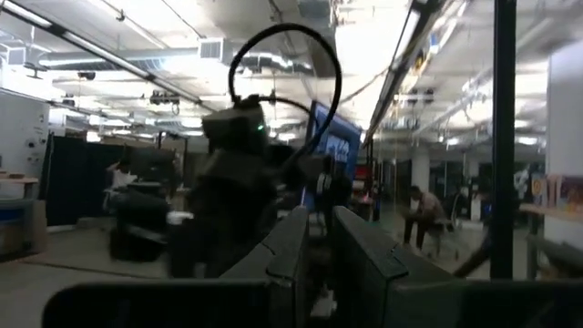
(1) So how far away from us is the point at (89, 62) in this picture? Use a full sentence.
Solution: The point at (89, 62) has a depth from the camera of 486.5 cm.
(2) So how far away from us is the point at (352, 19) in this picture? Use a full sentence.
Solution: The point at (352, 19) has a depth from the camera of 348.9 cm.
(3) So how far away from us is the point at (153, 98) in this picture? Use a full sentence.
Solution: The point at (153, 98) has a depth from the camera of 568.3 cm.
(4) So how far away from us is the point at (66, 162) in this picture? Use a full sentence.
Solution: The point at (66, 162) has a depth from the camera of 531.1 cm.
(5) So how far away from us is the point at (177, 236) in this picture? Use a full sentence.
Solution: The point at (177, 236) has a depth from the camera of 23.5 cm.
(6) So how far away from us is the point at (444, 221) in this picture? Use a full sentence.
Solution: The point at (444, 221) has a depth from the camera of 495.4 cm.
